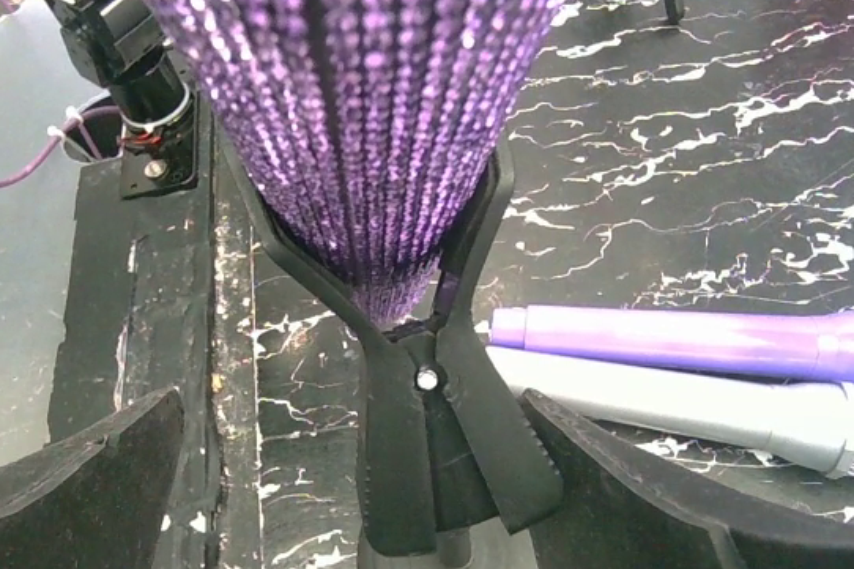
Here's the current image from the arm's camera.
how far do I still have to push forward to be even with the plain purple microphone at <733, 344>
Around 5.1 inches to go.

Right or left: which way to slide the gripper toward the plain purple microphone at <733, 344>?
Should be right.

